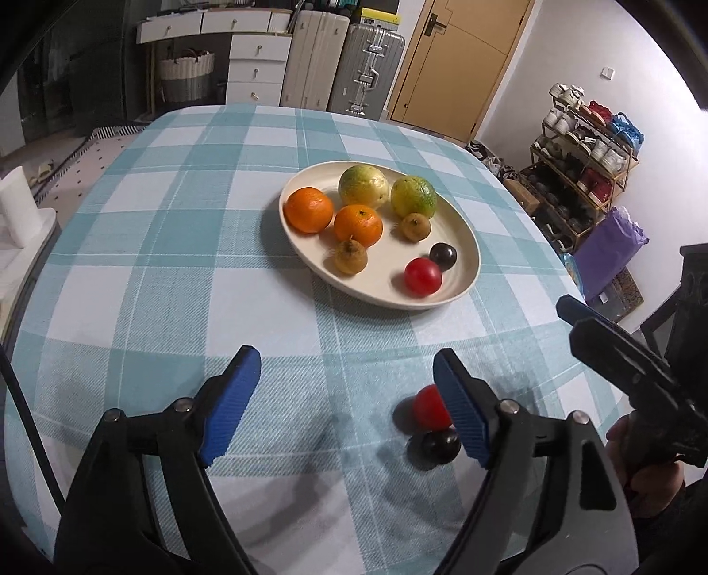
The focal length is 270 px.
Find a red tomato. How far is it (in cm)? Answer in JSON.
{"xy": [424, 276], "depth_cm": 20.8}
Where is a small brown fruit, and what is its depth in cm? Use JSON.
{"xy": [350, 254], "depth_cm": 20.4}
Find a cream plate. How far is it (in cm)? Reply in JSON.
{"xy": [379, 284], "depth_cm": 22.1}
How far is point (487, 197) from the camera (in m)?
0.41
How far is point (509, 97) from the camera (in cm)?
171.2
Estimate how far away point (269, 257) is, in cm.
21.5
